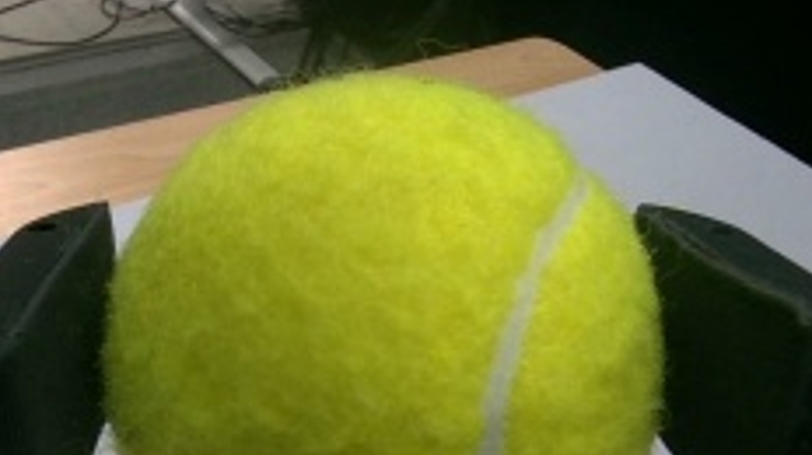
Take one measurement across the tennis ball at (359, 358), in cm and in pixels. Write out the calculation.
Physical span ~ 6.7 cm
Edge pixels: (106, 358), (659, 358)
Apparent span = 659 - 106 = 553 px
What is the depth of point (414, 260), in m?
0.076
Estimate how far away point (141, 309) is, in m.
0.090
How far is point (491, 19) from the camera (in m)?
1.629
